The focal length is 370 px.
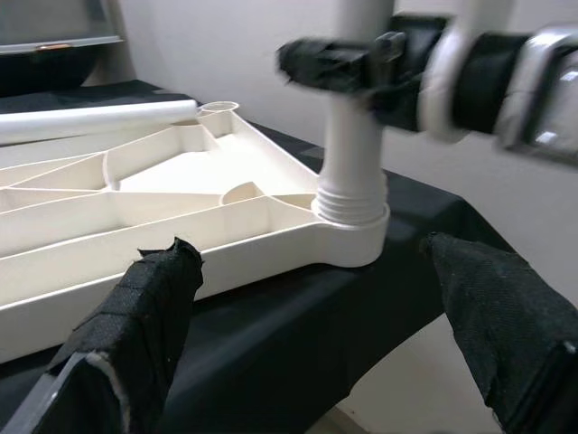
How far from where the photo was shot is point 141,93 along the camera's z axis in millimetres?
854

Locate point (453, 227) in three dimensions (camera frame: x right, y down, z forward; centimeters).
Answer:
(17.9, 1.2, 40.2)

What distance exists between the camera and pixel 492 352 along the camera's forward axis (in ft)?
0.240

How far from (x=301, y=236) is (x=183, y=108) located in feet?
1.005

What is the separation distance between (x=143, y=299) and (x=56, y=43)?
1.035 m

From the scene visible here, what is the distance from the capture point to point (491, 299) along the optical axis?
0.242 ft

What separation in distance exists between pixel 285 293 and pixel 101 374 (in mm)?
221

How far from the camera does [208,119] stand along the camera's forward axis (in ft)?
1.760

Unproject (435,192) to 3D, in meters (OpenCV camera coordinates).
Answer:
(0.169, -0.029, 0.427)

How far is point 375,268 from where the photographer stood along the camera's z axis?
1.013 feet

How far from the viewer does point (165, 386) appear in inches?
3.09

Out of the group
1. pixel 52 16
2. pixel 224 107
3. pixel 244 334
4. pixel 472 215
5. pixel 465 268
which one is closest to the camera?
pixel 465 268

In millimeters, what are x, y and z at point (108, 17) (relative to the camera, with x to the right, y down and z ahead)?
(-447, -489, 893)

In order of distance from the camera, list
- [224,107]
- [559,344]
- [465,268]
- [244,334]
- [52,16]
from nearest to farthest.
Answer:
[559,344] < [465,268] < [244,334] < [224,107] < [52,16]

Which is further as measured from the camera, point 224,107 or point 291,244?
point 224,107

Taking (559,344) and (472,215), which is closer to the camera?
(559,344)

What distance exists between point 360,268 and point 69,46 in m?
0.921

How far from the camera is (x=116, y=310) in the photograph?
0.221 feet

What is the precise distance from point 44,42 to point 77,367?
41.71 inches

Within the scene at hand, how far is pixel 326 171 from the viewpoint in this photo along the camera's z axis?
29.2 cm

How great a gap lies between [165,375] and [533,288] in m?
0.076

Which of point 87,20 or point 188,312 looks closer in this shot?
point 188,312

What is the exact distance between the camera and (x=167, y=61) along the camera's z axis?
897 mm
